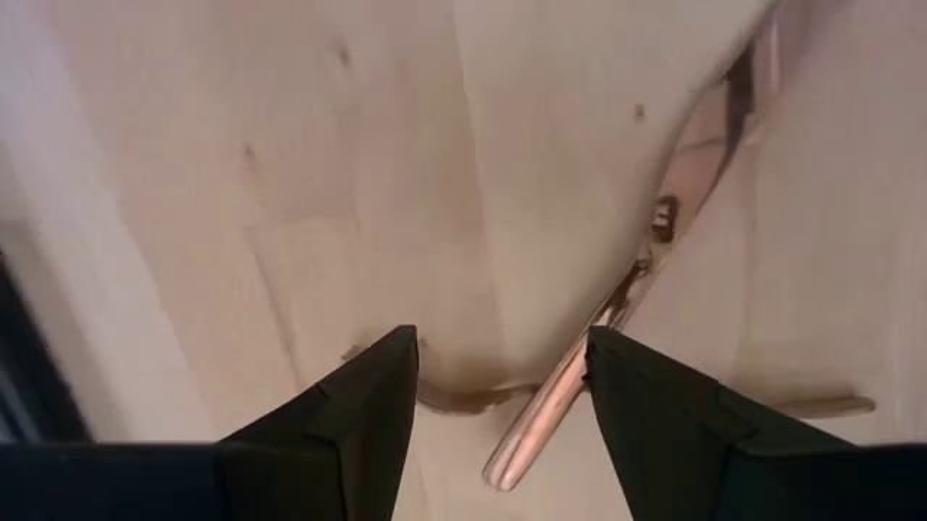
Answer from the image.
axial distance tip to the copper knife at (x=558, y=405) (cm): 5.9
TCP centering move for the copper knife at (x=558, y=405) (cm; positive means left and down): -2.6, +6.0
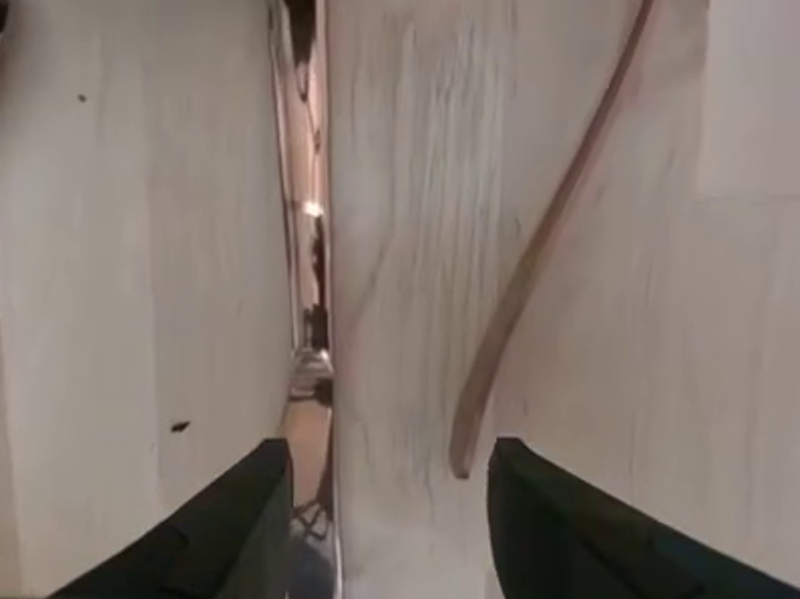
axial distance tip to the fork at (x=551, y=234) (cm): 7.2
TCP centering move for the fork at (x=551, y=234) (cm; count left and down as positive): -4.9, -2.7
